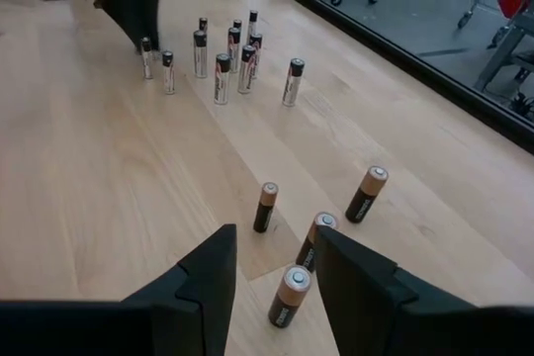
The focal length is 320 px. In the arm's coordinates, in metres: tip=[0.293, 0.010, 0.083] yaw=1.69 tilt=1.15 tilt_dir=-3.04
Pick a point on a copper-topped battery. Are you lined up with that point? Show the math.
Copper-topped battery: at (290, 295)
Where the gripper would land if it went straight down: (257, 335)
Error right in the picture: about 0.013 m
Error up in the picture: about 0.006 m
Picture right, in the arm's axes = (cos(yaw), sin(yaw)) = (cos(1.69), sin(1.69)) = (-0.119, 0.993)
Picture up, in the arm's axes = (-sin(yaw), cos(yaw)) = (-0.993, -0.119)
Move = error right * picture right + error up * picture up = 0.013 * (-0.119, 0.993) + 0.006 * (-0.993, -0.119) = (-0.008, 0.012) m
Target = tip + move = (0.293, 0.010) + (-0.008, 0.012) = (0.285, 0.022) m
Distance to move = sqrt((-0.008)^2 + 0.012^2) = 0.014 m
Lined up (within 0.02 m)? 0.014 < 0.02, so yes
